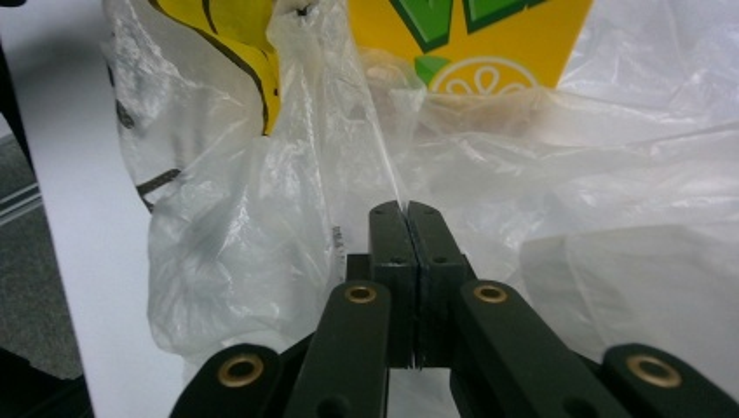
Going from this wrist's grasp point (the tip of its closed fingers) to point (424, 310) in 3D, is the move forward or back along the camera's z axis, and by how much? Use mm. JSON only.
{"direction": "back", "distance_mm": 38}

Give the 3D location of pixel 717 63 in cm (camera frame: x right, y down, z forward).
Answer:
(13.7, -5.7, 14.9)

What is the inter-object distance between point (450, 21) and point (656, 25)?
0.382 ft

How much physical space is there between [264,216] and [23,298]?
3.737 feet

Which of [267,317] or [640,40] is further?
[640,40]

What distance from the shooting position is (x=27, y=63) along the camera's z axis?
0.190 m

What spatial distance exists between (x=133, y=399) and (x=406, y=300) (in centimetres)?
8.7

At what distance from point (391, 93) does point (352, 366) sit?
81mm

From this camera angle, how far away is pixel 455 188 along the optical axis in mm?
119

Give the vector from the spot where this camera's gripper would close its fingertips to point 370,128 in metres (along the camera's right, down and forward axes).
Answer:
(-0.008, -0.031, 0.004)

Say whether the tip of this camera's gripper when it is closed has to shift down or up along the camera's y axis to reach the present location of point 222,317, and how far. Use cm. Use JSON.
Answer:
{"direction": "down", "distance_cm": 2.2}

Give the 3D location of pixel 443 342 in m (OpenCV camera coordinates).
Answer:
(0.015, 0.027, 0.075)

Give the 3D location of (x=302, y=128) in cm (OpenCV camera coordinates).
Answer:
(-2.1, -2.5, 11.9)

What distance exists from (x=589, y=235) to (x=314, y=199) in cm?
8.2

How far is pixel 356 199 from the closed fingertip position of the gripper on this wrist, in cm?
1.6

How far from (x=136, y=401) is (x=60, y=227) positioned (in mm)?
73

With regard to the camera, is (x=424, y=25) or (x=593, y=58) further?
(x=593, y=58)

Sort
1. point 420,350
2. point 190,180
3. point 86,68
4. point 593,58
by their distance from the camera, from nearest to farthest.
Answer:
point 420,350, point 190,180, point 593,58, point 86,68

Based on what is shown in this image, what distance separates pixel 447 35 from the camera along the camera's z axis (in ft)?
0.356

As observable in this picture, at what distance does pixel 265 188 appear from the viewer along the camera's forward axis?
116 mm

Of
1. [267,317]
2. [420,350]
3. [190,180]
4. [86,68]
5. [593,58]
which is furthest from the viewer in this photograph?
[86,68]

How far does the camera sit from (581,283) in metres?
0.104

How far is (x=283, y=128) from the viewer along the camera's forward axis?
12.1 centimetres

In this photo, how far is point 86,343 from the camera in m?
0.113

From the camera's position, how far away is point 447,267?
2.88 inches

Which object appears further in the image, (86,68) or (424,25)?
(86,68)

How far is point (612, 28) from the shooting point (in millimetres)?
158
